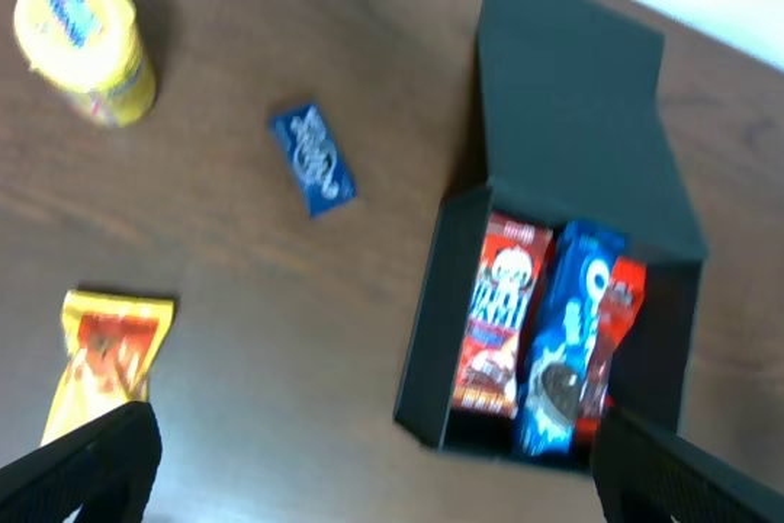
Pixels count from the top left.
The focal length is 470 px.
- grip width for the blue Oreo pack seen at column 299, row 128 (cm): 3.5
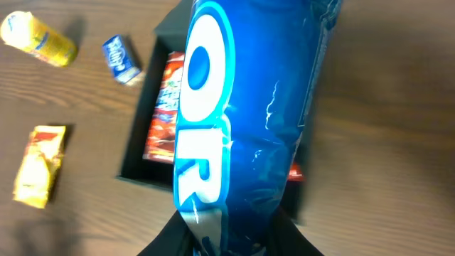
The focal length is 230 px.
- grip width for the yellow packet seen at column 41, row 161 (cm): 5.7
